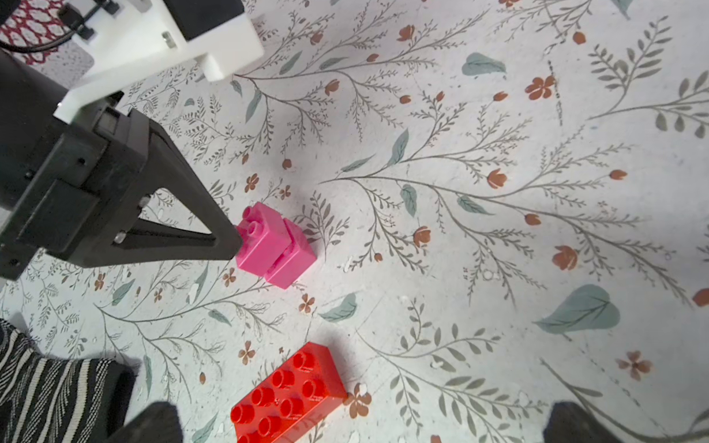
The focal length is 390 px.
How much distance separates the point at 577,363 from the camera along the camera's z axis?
0.561 ft

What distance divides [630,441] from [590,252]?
0.242 feet

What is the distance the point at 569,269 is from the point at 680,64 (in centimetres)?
11.6

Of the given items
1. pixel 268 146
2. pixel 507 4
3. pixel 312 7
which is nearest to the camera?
pixel 507 4

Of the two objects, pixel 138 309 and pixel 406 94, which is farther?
pixel 138 309

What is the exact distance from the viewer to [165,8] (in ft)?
0.532

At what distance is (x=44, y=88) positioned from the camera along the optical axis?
0.158 m

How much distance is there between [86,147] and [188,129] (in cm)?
32.4

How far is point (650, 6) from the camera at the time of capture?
0.212 m

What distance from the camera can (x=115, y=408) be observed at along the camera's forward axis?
31.4 centimetres

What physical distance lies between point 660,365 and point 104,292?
1.476ft

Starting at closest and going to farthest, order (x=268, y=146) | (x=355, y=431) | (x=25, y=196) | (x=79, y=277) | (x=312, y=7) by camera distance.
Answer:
(x=25, y=196)
(x=355, y=431)
(x=268, y=146)
(x=312, y=7)
(x=79, y=277)

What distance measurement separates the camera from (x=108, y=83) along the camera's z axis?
161mm

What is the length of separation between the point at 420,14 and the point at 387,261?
0.197 meters

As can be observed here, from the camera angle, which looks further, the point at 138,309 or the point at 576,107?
the point at 138,309

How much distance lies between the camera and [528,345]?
184mm

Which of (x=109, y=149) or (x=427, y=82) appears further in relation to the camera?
(x=427, y=82)

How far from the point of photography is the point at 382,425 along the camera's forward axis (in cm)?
20.6

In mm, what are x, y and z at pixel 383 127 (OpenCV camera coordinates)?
(22, -66, 285)

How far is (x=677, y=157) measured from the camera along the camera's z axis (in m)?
0.179

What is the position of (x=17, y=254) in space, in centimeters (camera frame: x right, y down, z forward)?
(-12.3, 1.1, 14.4)

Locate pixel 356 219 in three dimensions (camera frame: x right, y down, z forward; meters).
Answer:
(0.002, -0.002, 0.267)

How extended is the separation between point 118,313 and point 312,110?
25.5 centimetres
